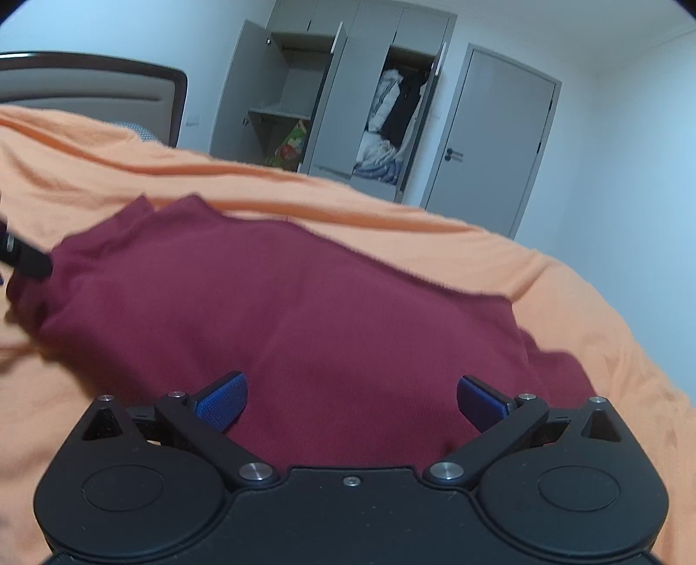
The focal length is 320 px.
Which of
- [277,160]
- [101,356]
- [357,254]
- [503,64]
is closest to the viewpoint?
[101,356]

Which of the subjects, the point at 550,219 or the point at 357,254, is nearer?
the point at 357,254

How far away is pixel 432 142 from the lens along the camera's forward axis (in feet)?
8.068

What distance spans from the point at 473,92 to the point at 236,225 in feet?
9.062

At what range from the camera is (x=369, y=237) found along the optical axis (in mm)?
496

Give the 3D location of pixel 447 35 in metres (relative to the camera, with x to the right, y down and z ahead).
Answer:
(0.792, -2.269, 2.004)

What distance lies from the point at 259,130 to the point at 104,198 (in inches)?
122.60

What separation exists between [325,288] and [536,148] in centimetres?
288.1

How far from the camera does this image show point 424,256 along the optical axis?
0.475 metres

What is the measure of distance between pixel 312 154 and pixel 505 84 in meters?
1.825

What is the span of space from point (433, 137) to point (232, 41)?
6.322ft

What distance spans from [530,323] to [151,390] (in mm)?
383

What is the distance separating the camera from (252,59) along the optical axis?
7.460 ft

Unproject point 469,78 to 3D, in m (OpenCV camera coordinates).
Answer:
(0.966, -1.874, 2.154)

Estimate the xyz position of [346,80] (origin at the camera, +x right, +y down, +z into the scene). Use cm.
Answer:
(-7.0, -190.0, 234.3)

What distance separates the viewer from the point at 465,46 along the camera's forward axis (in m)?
2.026

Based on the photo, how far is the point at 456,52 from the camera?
6.795 ft

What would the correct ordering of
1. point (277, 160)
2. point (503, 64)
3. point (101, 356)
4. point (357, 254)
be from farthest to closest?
point (277, 160)
point (503, 64)
point (357, 254)
point (101, 356)

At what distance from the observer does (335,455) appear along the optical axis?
133 millimetres

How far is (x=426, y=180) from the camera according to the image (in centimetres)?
259.7

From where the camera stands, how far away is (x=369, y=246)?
1.482 feet

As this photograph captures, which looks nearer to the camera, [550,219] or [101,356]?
[101,356]

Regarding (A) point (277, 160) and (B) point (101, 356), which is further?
(A) point (277, 160)
